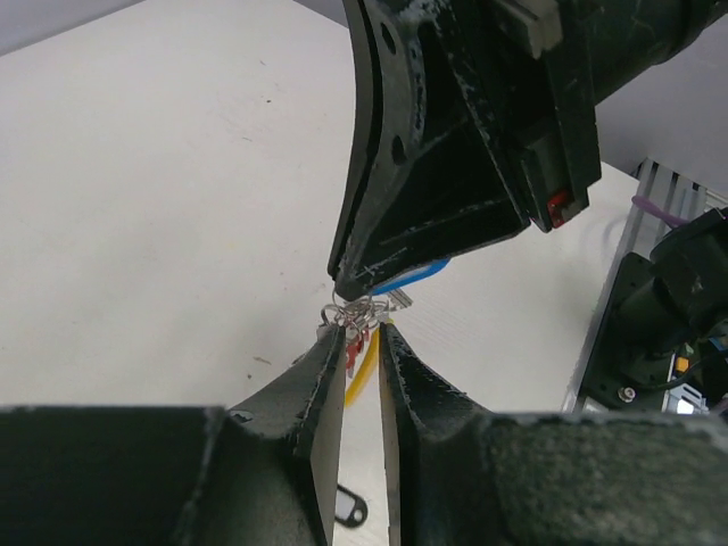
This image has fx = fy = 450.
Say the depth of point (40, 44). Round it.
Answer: It's 52 cm away.
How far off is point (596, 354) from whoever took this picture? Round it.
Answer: Maybe 42 cm.
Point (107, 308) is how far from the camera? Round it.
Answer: That's 36 cm.
